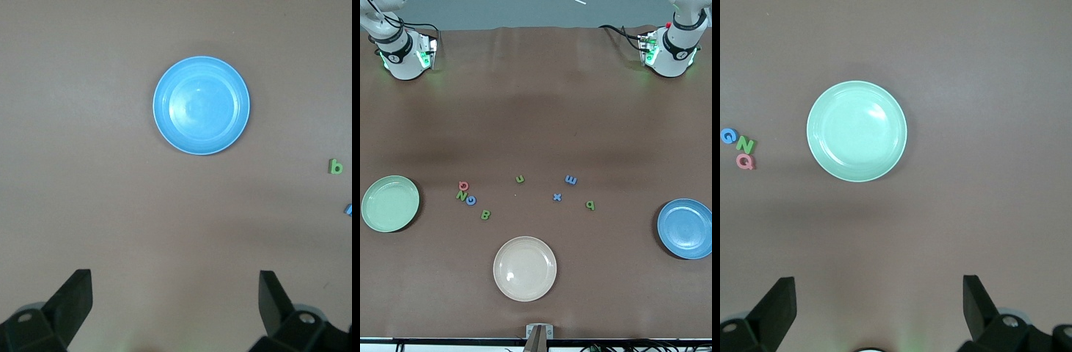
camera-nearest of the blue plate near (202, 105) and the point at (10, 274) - The blue plate near (202, 105).
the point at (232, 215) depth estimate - 0.632 m.
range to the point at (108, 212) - 0.654 m.
